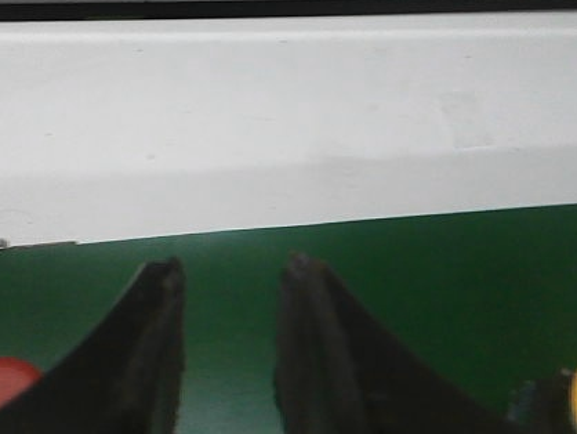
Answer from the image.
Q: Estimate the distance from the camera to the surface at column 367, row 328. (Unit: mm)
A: ~95 mm
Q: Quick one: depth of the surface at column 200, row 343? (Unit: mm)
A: ~328 mm
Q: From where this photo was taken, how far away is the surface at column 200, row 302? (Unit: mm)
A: ~335 mm
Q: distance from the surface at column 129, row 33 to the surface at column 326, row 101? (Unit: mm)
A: ~153 mm
